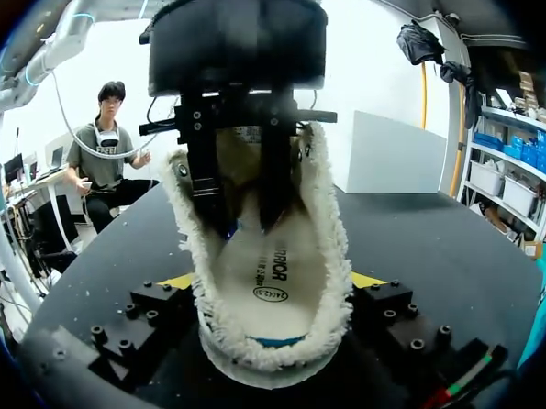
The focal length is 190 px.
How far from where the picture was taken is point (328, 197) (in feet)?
0.312

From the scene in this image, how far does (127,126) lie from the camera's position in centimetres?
128.6

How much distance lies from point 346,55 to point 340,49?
6.6cm

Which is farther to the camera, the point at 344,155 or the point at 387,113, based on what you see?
the point at 387,113

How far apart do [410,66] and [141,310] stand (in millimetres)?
1968

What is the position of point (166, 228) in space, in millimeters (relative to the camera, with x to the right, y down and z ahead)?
(-120, 27, 193)

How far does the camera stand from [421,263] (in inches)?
5.54

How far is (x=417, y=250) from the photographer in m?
0.160

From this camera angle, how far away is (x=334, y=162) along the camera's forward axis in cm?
34.9

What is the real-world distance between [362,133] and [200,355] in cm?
34.0

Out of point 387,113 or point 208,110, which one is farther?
point 387,113

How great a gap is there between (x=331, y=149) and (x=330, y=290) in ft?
1.095

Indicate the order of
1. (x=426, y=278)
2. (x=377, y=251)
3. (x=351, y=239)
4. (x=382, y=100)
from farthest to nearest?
(x=382, y=100) → (x=351, y=239) → (x=377, y=251) → (x=426, y=278)

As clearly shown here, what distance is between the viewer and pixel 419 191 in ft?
1.127

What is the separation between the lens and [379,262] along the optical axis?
14.9 centimetres

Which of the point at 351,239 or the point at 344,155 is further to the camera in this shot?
the point at 344,155

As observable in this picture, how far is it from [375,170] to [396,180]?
63mm

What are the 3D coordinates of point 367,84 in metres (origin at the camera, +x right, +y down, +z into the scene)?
(0.791, -1.008, 1.251)

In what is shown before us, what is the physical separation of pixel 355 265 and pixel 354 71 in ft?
5.515

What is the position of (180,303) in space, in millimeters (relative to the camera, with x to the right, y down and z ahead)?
(-44, 47, 75)

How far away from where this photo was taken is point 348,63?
3.886 feet

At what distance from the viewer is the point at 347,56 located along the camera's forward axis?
1156mm

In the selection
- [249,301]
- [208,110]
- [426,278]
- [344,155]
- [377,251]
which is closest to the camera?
[249,301]
